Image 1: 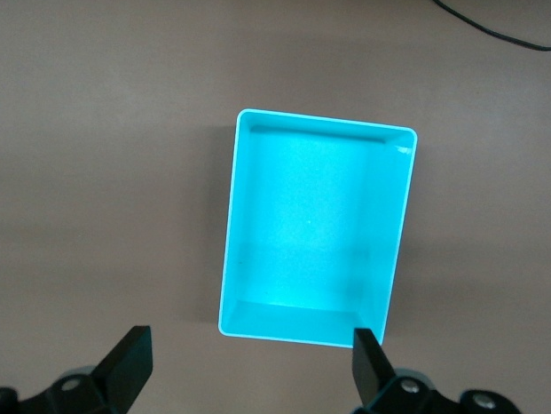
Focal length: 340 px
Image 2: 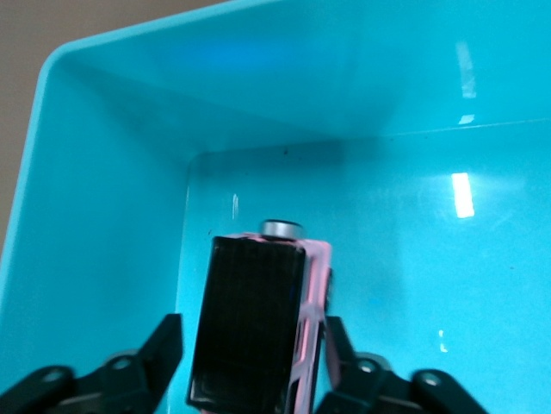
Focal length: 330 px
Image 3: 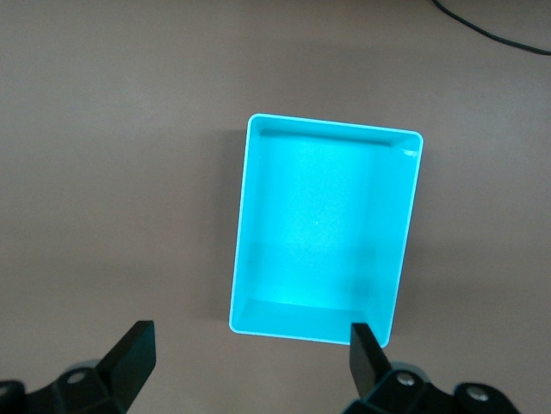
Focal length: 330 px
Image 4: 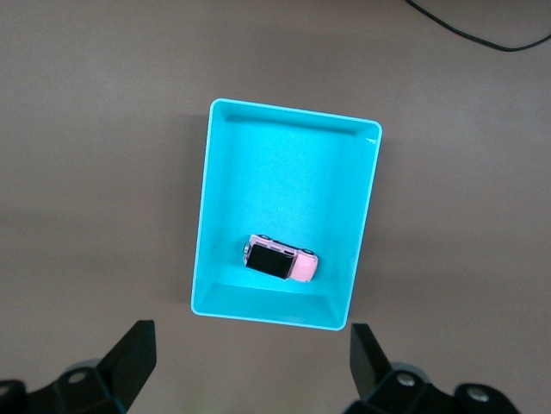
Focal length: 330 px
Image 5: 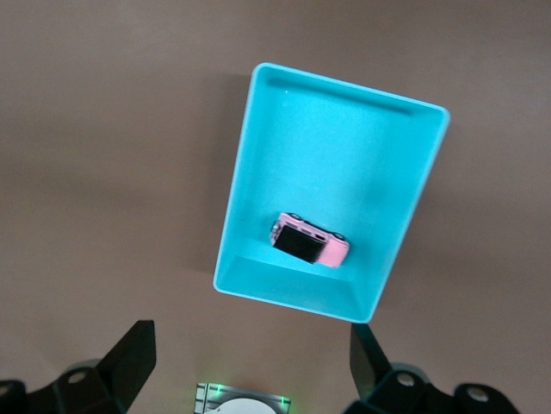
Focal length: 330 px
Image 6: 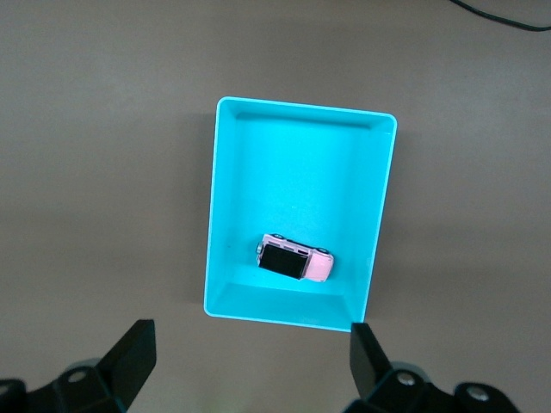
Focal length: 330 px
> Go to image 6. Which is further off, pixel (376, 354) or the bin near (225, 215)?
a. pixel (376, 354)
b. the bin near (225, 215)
b. the bin near (225, 215)
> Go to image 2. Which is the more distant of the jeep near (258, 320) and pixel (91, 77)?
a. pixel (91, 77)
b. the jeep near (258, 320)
a. pixel (91, 77)
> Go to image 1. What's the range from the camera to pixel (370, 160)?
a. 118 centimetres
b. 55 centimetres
b. 55 centimetres
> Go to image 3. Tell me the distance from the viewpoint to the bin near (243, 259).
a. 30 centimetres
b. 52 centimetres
b. 52 centimetres
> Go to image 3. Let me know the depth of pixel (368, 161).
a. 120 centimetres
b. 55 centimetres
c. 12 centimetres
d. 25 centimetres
b. 55 centimetres
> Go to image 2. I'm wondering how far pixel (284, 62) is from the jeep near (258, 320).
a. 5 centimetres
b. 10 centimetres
b. 10 centimetres
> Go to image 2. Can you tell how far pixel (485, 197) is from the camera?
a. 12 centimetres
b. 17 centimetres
b. 17 centimetres
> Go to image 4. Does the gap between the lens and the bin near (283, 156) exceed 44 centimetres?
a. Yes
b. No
a. Yes
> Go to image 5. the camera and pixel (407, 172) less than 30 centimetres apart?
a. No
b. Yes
a. No
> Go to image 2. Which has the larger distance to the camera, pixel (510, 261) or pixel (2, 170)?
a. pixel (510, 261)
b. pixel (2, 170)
b. pixel (2, 170)
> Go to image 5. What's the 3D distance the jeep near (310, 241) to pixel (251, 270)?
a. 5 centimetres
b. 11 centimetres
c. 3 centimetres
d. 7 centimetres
b. 11 centimetres
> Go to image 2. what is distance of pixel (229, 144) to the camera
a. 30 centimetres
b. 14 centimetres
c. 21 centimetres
c. 21 centimetres
